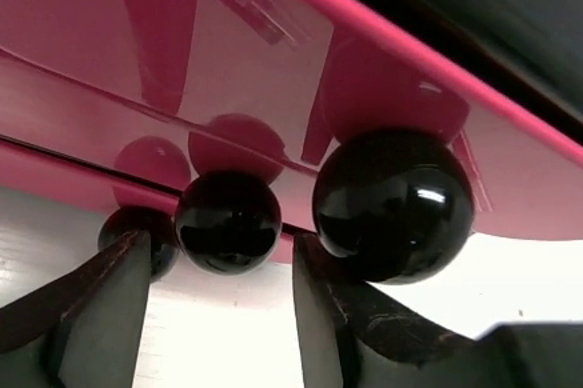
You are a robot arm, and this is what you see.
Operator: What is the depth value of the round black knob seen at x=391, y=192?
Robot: around 9.1cm
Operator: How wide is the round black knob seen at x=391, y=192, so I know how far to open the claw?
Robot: around 2.9cm
